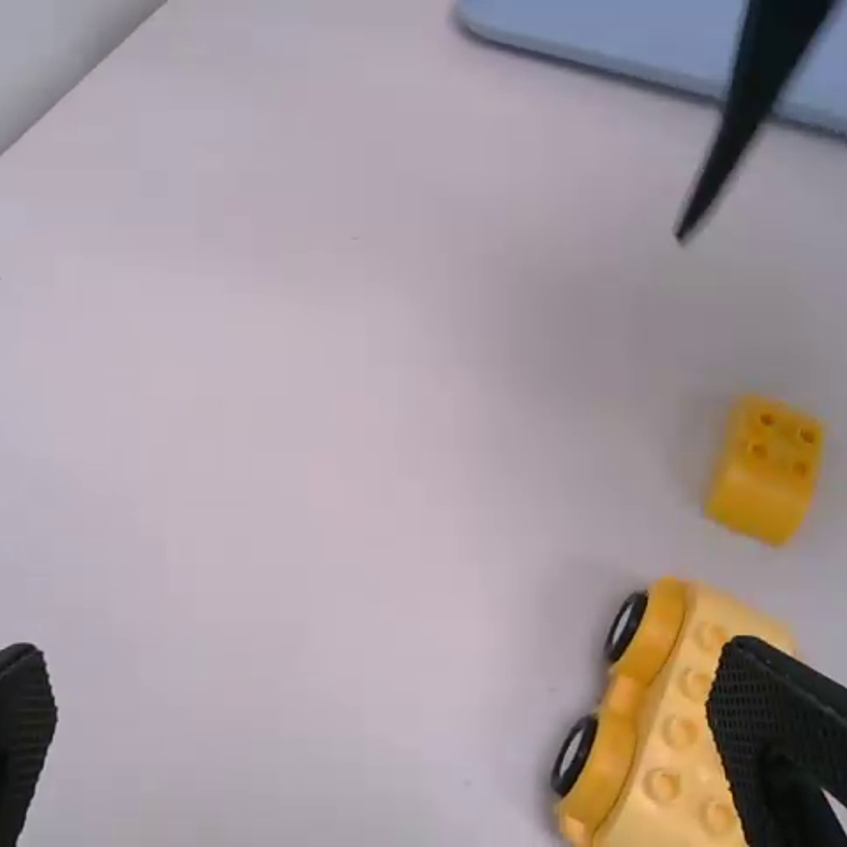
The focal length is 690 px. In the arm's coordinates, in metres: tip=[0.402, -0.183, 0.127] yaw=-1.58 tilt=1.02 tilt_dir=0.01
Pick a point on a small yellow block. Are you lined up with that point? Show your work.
Small yellow block: pixel (763, 486)
Going straight down, the gripper lands at: (404, 786)
Offset right in the picture ~ 0.139 m
Offset up in the picture ~ 0.098 m
Picture right, in the arm's axes = (cos(yaw), sin(yaw)) = (cos(-1.58), sin(-1.58)) = (-0.009, -1.000)
Picture up, in the arm's axes = (-sin(yaw), cos(yaw)) = (1.000, -0.009)
Move = offset right * picture right + offset up * picture up = 0.139 * (-0.009, -1.000) + 0.098 * (1.000, -0.009) = (0.097, -0.140) m
New position = tip + move = (0.402, -0.183) + (0.097, -0.140) = (0.499, -0.323) m
Length of the move = sqrt(0.097**2 + (-0.140)**2) = 0.170 m
Lined up (within 0.02 m)? 0.170 >= 0.02, so no
